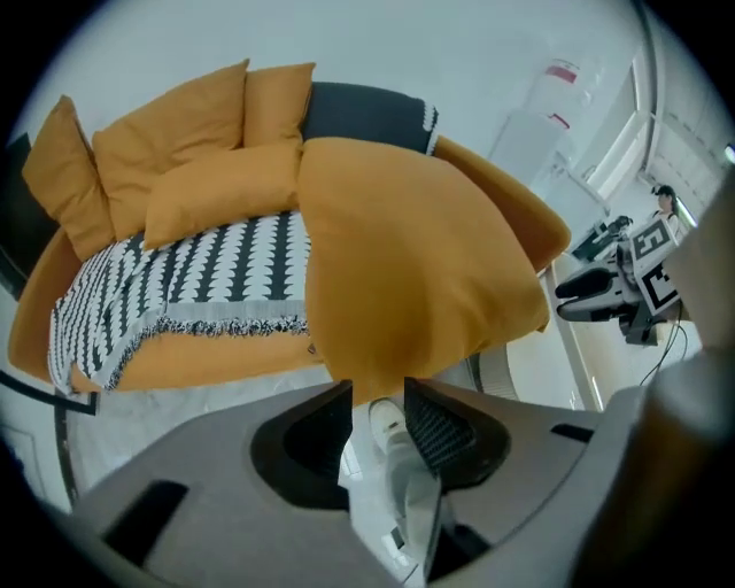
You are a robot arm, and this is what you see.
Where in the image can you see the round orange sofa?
(504, 196)
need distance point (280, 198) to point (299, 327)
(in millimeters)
236 mm
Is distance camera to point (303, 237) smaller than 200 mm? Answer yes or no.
No
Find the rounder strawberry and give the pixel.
Not in view
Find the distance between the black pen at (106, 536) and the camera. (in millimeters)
Not in view
